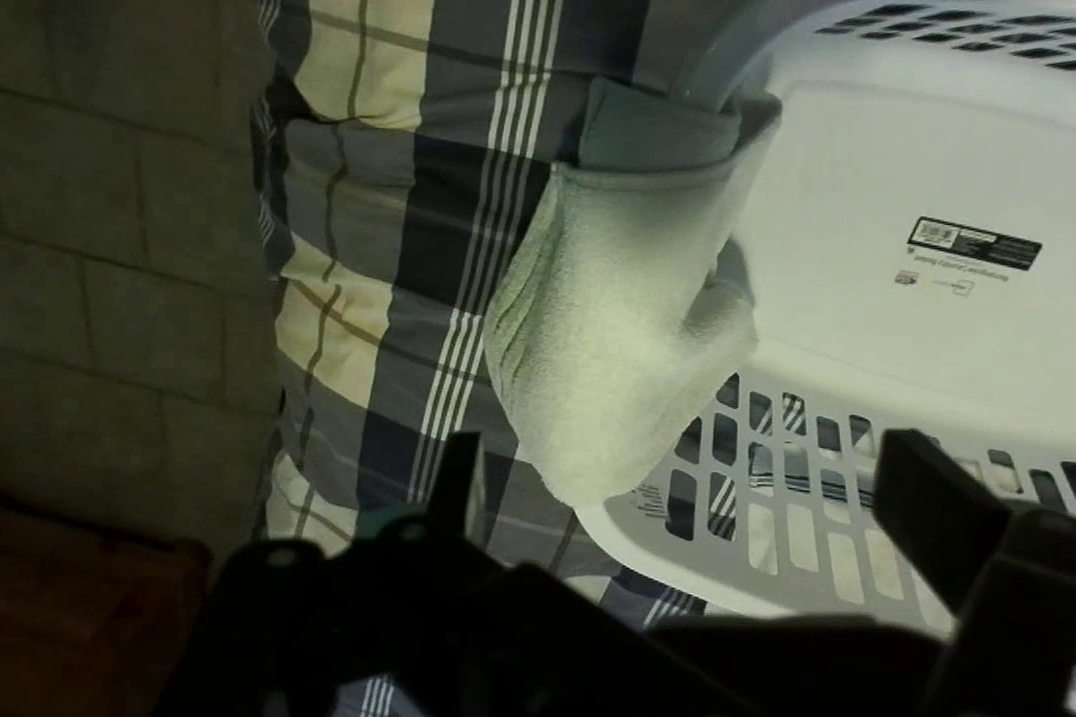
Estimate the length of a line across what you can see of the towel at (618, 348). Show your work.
True size: about 23.4 cm
Edges: (602, 500), (646, 93)
Apparent size = sqrt((646 - 602)^2 + (500 - 93)^2) = 409 px
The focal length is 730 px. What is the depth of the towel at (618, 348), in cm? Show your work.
Depth = focal length * true size / apparent size = 730 * 23.4 / 409 = 41.8 cm
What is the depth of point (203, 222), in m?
1.538
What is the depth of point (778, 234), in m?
0.600
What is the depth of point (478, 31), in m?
0.542
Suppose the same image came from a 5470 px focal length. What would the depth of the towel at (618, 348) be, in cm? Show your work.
Depth = focal length * true size / apparent size = 5470 * 23.4 / 409 = 313.0 cm
